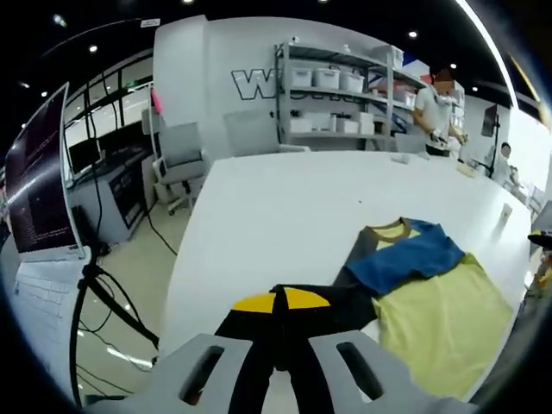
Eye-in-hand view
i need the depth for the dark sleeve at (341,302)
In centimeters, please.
23.4 centimeters

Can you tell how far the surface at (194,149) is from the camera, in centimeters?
196.4 centimeters

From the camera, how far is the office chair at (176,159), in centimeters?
195.4 centimeters

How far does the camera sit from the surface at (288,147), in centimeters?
147.9 centimeters

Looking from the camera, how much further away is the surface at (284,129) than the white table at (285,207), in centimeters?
180.1 centimeters

